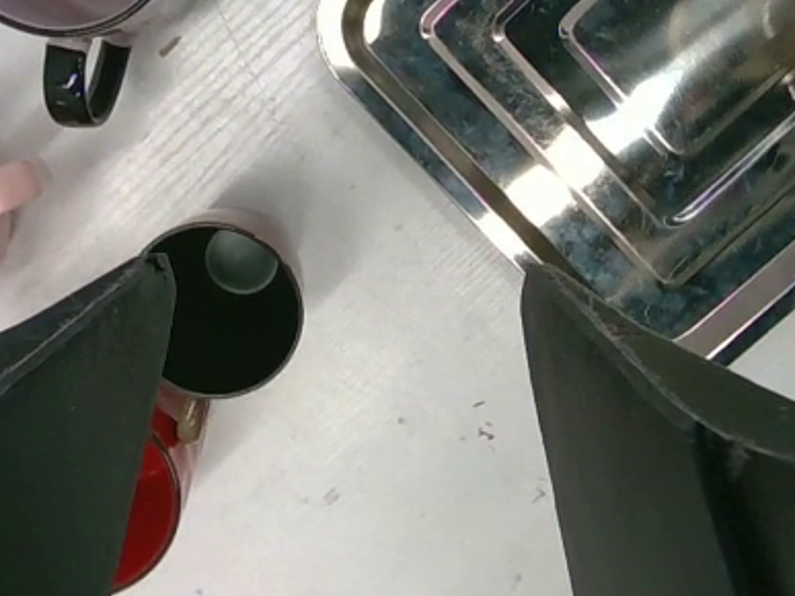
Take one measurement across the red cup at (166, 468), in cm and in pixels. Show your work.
Physical size ≈ 7.2 cm
Endpoints: (136, 579), (186, 397)
Size in pixels = √((186 − 136)² + (579 − 397)²) = 189 px
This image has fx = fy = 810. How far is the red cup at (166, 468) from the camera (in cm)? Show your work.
Distance from the camera = focal length × physical size ÷ size in pixels = 810 × 7.2 ÷ 189 = 30.9 cm
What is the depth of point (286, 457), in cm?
39.7
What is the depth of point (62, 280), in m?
0.379
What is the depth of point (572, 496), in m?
0.113
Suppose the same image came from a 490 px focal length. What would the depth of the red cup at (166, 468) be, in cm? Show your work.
Distance from the camera = focal length × physical size ÷ size in pixels = 490 × 7.2 ÷ 189 = 18.7 cm
